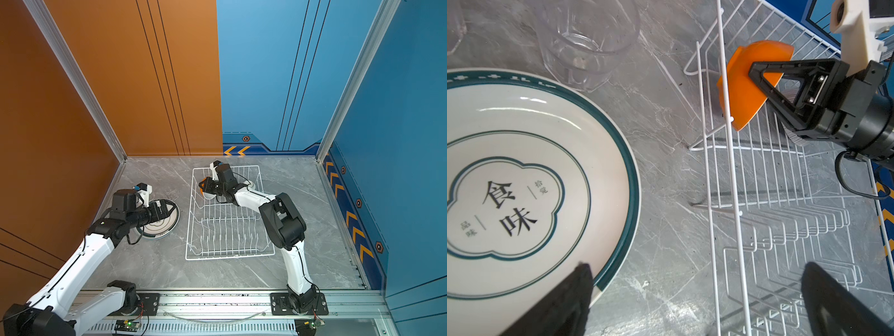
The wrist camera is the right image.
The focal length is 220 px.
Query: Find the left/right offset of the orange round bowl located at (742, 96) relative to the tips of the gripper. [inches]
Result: right by 2.1 inches
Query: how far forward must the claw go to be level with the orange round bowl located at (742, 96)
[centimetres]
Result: 19.0 centimetres
